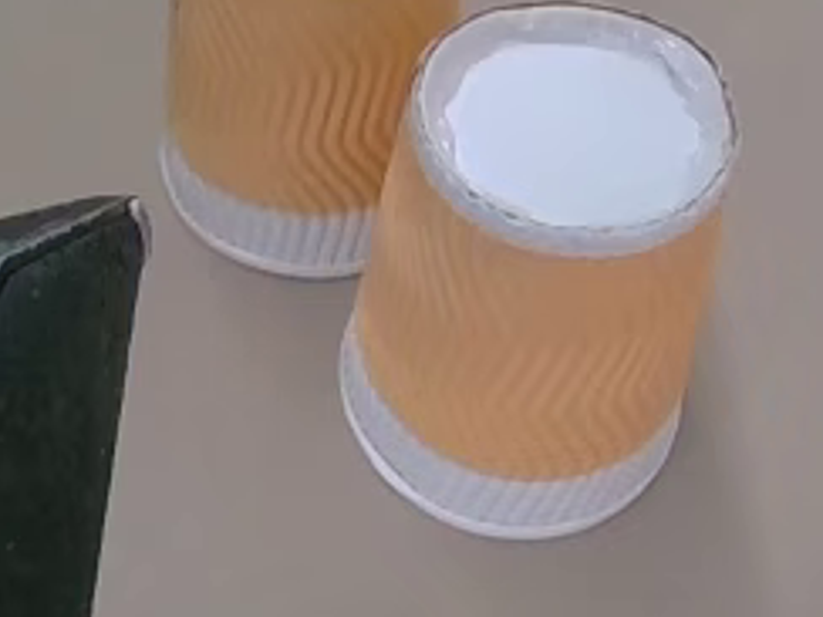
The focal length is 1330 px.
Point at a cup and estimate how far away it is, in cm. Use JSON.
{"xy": [534, 291], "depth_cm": 21.8}
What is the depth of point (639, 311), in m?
0.228
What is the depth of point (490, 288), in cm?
22.0
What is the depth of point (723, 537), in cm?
26.7
